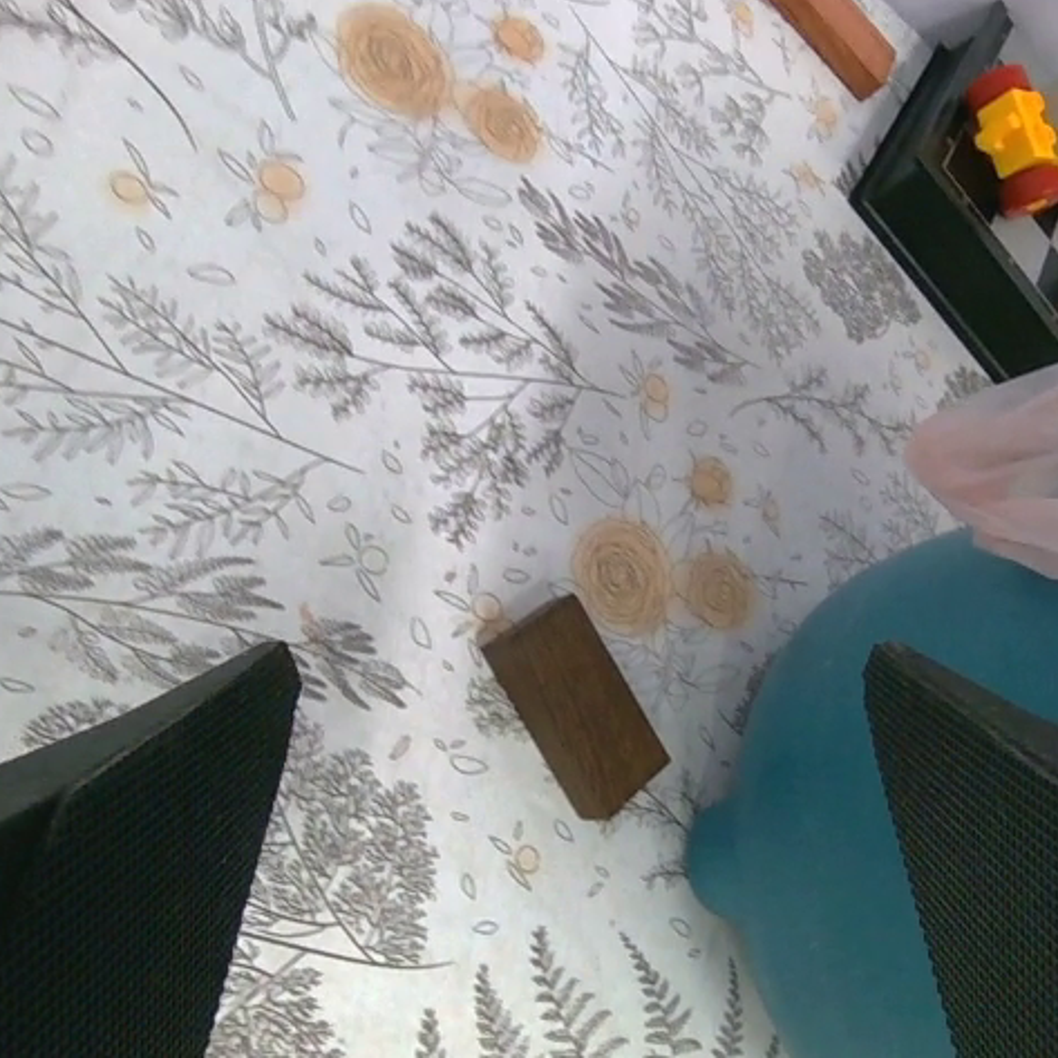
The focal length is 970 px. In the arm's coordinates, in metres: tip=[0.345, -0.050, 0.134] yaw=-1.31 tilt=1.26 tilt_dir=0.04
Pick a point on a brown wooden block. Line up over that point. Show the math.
Brown wooden block: at (555, 672)
Spot straight below the gripper: (315, 727)
Offset right in the picture: about 0.062 m
Offset up in the picture: about 0.019 m
Picture right, in the arm's axes = (cos(yaw), sin(yaw)) = (cos(-1.31), sin(-1.31)) = (0.258, -0.966)
Picture up, in the arm's axes = (-sin(yaw), cos(yaw)) = (0.966, 0.258)
Move = offset right * picture right + offset up * picture up = 0.062 * (0.258, -0.966) + 0.019 * (0.966, 0.258) = (0.034, -0.055) m
Target = tip + move = (0.345, -0.050) + (0.034, -0.055) = (0.379, -0.105) m
Distance to move = sqrt(0.034^2 + (-0.055)^2) = 0.065 m
Lined up before the move (within 0.02 m)? 0.065 >= 0.02, so no
